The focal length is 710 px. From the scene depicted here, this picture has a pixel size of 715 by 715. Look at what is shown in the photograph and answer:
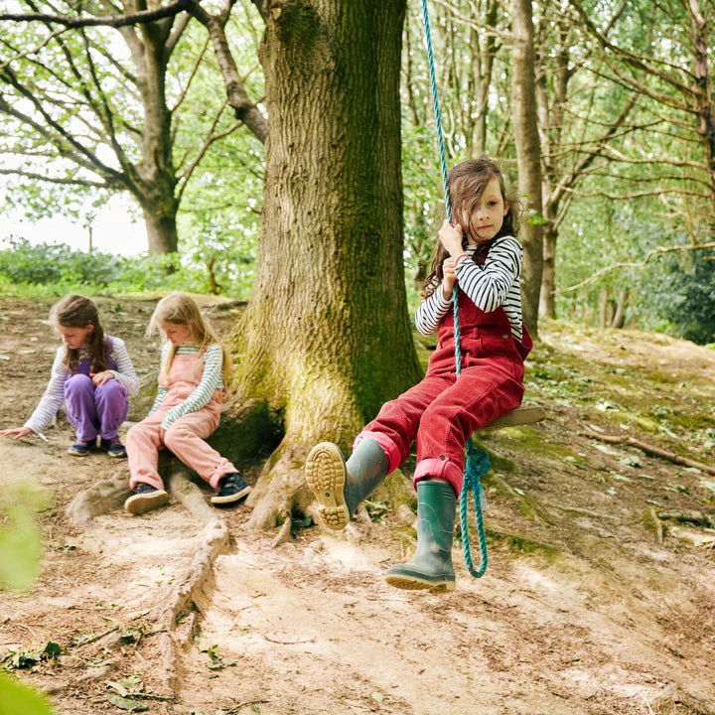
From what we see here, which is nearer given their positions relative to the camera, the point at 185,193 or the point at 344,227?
the point at 344,227

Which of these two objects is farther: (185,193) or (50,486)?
(185,193)

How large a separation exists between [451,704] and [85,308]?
11.3 ft

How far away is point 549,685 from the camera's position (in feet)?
10.6

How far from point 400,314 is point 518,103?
20.3ft

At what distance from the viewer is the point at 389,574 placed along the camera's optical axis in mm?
2338

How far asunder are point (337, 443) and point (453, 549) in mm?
931

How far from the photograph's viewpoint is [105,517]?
4.16 metres

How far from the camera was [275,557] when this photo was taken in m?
3.87

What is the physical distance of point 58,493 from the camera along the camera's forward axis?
170 inches

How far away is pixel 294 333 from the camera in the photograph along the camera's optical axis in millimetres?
4648

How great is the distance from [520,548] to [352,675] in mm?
1633

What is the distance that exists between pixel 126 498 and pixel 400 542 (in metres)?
1.71

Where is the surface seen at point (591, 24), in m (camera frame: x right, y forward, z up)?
(2.65, 8.09, 3.77)

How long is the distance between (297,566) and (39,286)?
953cm

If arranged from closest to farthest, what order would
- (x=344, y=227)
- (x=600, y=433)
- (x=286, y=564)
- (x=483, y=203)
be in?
(x=483, y=203)
(x=286, y=564)
(x=344, y=227)
(x=600, y=433)

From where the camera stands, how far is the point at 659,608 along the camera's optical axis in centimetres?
409

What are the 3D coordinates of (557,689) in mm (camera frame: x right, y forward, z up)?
(900, 3215, -1494)

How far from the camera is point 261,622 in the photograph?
129 inches

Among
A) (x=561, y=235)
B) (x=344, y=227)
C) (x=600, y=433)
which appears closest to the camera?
(x=344, y=227)

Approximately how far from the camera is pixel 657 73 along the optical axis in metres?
7.68

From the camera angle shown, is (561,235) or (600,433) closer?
(600,433)

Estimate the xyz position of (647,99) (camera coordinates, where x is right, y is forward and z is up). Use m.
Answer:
(6.29, 15.48, 5.58)
